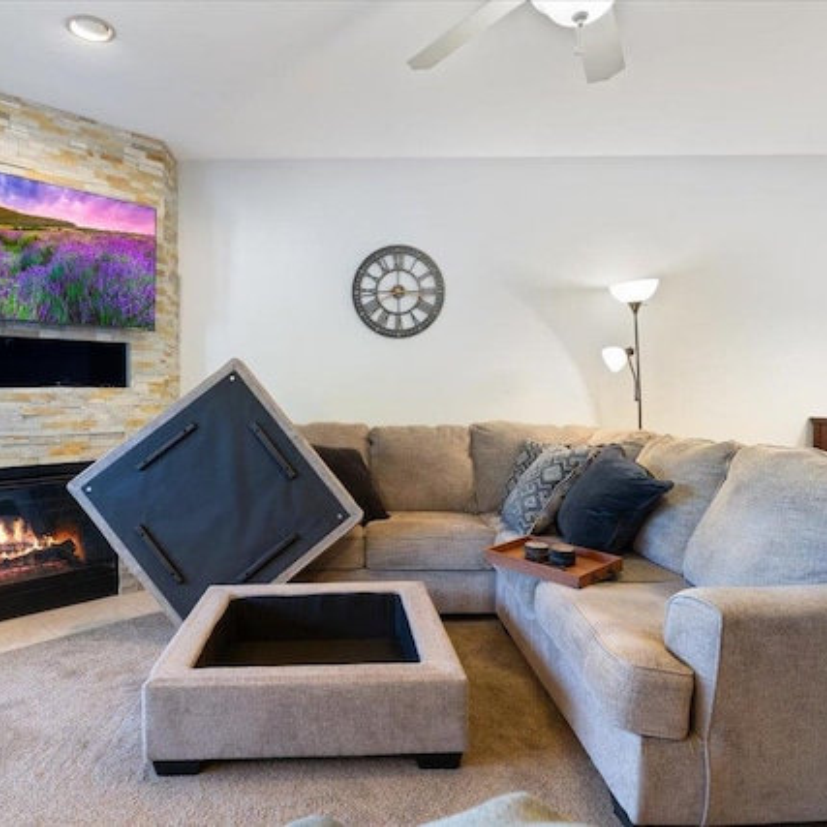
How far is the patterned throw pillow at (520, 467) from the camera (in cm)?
308.4
